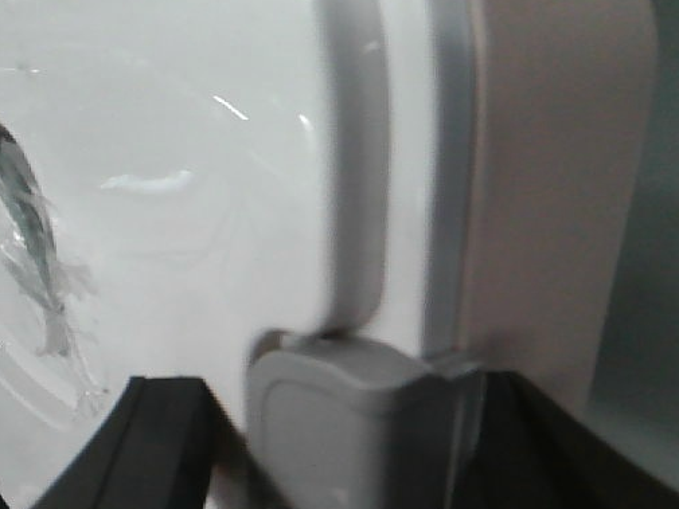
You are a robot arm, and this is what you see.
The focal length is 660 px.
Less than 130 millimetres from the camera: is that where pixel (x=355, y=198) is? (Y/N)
Y.

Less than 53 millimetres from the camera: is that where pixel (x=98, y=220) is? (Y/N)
N.

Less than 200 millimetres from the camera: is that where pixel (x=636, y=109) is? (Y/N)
Y.

